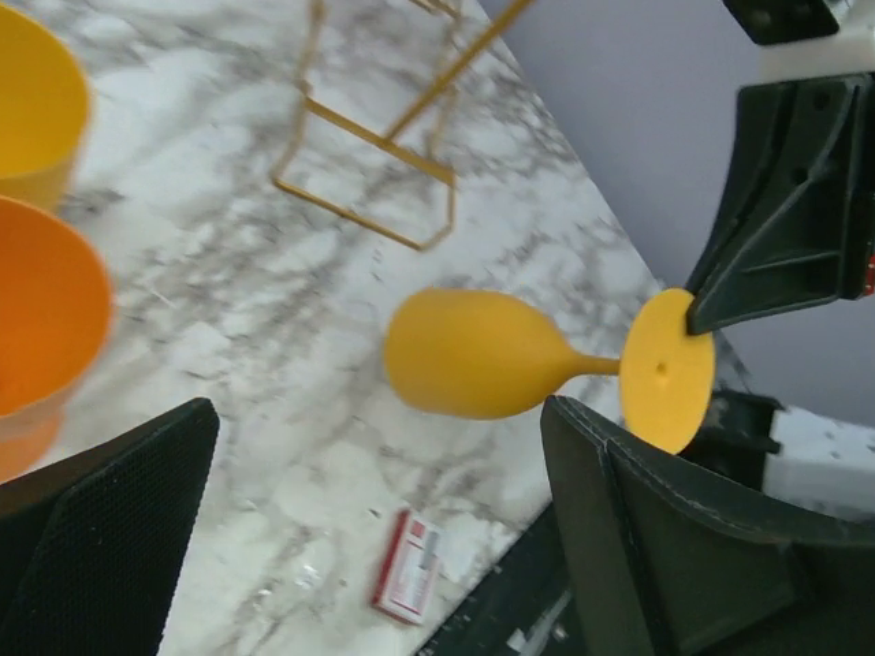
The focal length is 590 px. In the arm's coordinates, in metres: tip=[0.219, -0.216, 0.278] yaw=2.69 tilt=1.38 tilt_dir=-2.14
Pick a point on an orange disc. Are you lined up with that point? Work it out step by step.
Orange disc: at (667, 356)
Where the gripper would land, going straight down: (157, 543)
Offset right in the image: about 0.157 m
Offset up in the image: about 0.061 m
Image right, in the arm's axes = (cos(yaw), sin(yaw)) = (cos(2.69), sin(2.69)) = (-0.900, 0.436)
Image up, in the arm's axes = (-sin(yaw), cos(yaw)) = (-0.436, -0.900)
Move = offset right * image right + offset up * image up = 0.157 * (-0.900, 0.436) + 0.061 * (-0.436, -0.900) = (-0.168, 0.014) m
Target = tip + move = (0.219, -0.216) + (-0.168, 0.014) = (0.051, -0.202) m
Length of the move = sqrt((-0.168)^2 + 0.014^2) = 0.169 m
Lined up (within 0.02 m)? 0.169 >= 0.02, so no
